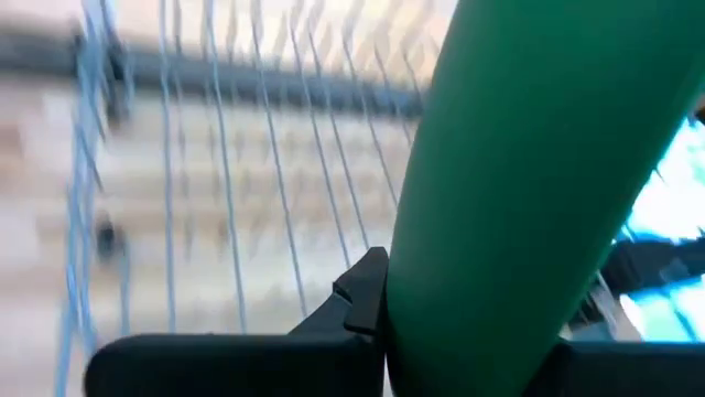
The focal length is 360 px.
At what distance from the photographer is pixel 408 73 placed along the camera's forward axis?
76.5cm

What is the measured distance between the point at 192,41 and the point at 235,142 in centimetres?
19.6

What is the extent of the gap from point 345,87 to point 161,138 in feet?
1.081

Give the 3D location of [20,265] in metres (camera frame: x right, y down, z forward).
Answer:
(-0.319, 0.061, 0.336)

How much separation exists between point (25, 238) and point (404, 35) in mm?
781

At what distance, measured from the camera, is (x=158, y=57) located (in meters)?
0.513

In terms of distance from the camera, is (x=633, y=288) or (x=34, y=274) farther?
(x=633, y=288)

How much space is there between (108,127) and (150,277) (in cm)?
20.1

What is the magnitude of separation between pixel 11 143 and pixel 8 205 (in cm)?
7.7

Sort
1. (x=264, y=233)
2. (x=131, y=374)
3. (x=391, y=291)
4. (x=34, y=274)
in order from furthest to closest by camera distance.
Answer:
(x=264, y=233) > (x=34, y=274) > (x=391, y=291) > (x=131, y=374)

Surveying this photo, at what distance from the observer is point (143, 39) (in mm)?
519

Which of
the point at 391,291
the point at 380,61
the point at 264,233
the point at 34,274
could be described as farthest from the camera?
the point at 380,61

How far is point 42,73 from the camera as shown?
0.429 metres

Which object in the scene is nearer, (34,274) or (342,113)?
(34,274)

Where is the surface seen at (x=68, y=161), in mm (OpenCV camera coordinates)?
(-324, -45, 399)

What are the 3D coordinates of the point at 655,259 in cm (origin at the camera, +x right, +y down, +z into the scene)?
(41.7, 8.1, 48.9)

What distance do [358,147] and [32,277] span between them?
1.438ft

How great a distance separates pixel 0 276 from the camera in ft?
1.072

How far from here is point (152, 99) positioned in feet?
1.569

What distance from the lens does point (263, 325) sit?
40.0 centimetres

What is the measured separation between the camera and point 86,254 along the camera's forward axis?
36.3cm

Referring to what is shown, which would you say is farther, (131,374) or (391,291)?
(391,291)

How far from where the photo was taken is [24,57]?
43.1cm
